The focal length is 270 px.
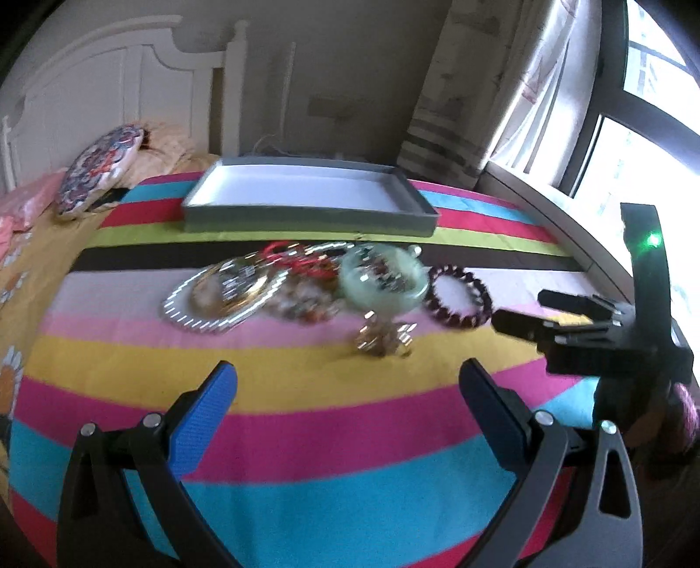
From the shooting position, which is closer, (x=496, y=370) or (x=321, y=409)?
(x=321, y=409)

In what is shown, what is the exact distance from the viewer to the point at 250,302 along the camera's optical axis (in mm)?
185

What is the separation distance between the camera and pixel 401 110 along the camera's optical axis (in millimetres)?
934

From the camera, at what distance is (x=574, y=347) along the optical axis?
0.103 m

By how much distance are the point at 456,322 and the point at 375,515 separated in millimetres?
165

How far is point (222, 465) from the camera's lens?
11.3 centimetres

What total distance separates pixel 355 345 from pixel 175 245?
20.9cm

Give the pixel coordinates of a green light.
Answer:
(654, 239)

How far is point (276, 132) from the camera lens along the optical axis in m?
0.879

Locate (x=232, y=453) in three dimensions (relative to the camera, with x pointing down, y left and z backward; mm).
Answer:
(92, 65, -120)

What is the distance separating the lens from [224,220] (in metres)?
0.255

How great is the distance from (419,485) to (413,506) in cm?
1.4

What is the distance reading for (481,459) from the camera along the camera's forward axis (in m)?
0.136

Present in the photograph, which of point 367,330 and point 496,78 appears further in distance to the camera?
point 496,78

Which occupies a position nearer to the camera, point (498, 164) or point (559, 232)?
point (559, 232)

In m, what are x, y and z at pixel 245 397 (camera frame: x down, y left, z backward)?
(0.067, 0.063, -0.147)

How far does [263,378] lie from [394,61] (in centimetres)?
115.6

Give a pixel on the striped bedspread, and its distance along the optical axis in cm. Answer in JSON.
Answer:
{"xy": [333, 494], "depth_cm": 11.4}

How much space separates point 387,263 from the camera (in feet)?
0.770
